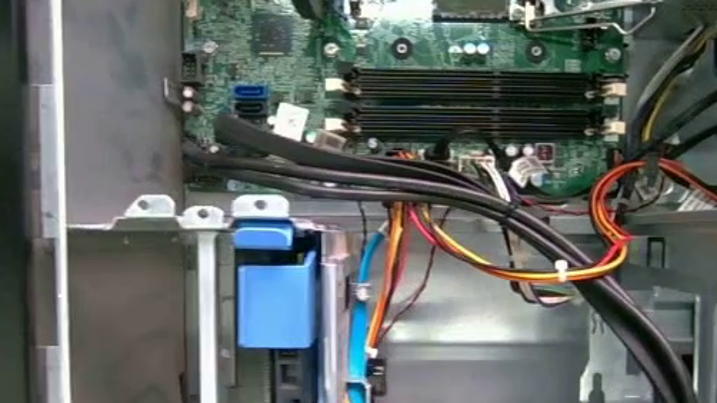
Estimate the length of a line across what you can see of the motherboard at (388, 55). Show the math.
Physical size: about 24.2 cm
Edges: (183, 55), (624, 55)
Apparent size = 624 - 183 = 441 px
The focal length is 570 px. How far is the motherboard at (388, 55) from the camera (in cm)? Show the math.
Depth = focal length * physical size / apparent size = 570 * 24.2 / 441 = 31.3 cm
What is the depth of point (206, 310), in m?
0.180
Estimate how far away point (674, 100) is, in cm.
32.1
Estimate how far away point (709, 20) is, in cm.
29.9
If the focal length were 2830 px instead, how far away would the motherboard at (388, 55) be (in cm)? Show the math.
Depth = focal length * physical size / apparent size = 2830 * 24.2 / 441 = 155.3 cm
